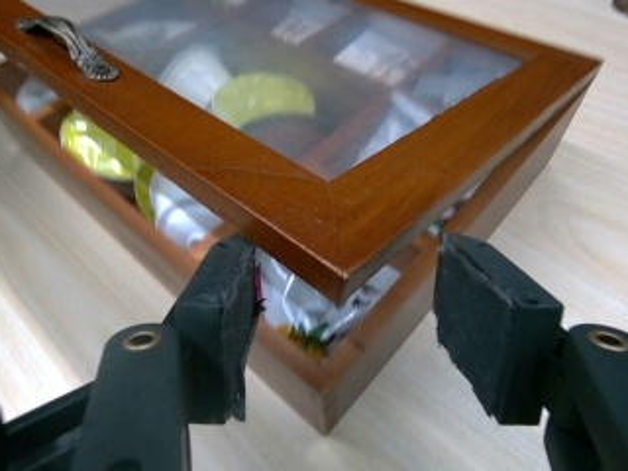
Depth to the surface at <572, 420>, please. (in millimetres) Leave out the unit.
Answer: 64
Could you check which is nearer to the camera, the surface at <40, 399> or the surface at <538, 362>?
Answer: surface at <538, 362>
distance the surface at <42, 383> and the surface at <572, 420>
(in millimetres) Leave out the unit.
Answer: 193
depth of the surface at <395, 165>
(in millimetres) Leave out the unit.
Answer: 111
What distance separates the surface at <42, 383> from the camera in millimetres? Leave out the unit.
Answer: 177
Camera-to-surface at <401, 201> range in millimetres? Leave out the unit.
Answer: 96
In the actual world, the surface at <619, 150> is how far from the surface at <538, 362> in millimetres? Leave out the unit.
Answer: 239
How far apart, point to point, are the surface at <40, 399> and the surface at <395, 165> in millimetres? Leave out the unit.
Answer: 171
